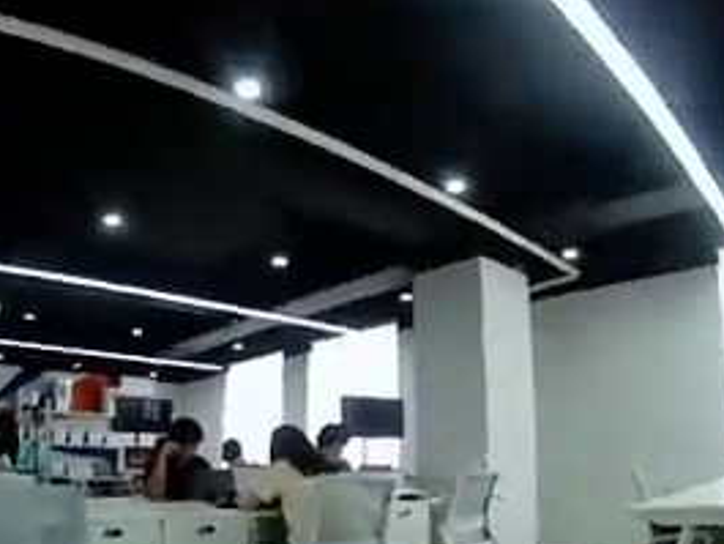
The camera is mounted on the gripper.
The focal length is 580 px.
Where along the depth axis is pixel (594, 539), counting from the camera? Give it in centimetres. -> Close to 442.4 cm.
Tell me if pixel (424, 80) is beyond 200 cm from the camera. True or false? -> true
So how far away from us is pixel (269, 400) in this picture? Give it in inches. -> Around 257.4 in.
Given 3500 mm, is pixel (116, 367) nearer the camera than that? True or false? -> false
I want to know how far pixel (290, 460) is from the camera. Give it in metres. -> About 2.341 m.
